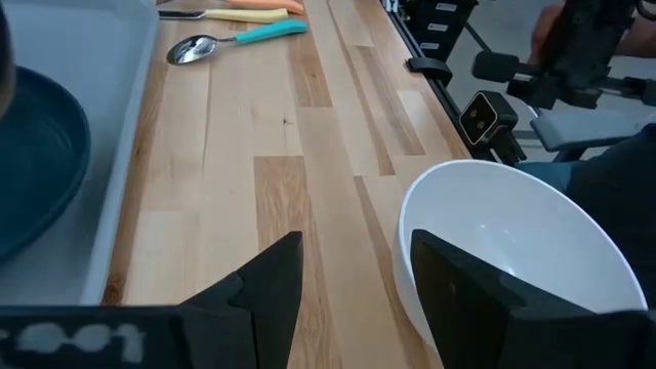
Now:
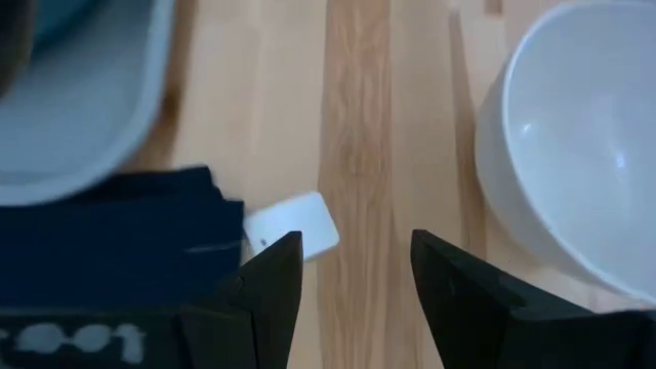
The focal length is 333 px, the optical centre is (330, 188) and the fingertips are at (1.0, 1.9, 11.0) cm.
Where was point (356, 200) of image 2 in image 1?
[304, 355]
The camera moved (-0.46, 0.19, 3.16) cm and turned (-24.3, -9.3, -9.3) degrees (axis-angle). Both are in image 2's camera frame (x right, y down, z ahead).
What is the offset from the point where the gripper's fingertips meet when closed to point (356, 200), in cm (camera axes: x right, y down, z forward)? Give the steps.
Same point in image 1: (304, 355)
Lens distortion: small
With the camera's turn undone = (304, 355) rotated by (24.3, 9.3, 9.3) degrees = (346, 200)
Parallax in x = 346 - 356 = -10 px
Pixels from centre = 346 - 330 = 16 px
Depth = (focal length * move right - pixels from centre * move ahead) / parallax = (333 * (-0.46) - 16 * 3.16) / (-10) = (-153.18 - 50.56) / (-10) = -203.74 / (-10) = 20.4 cm
Right of the camera = (x - centre x) * depth / focal length = (356 - 330) * 20.4 / 333 = 1.6 cm
Down from the camera = (y - centre y) * depth / focal length = (200 - 188) * 20.4 / 333 = 0.7 cm
From the fingertips = (right, down, depth) - fingertips = (1.6, 0.7, 20.4) - (1.0, 1.9, 11.0) = (0.6, -1.2, 9.4) cm
Between the fingers? no
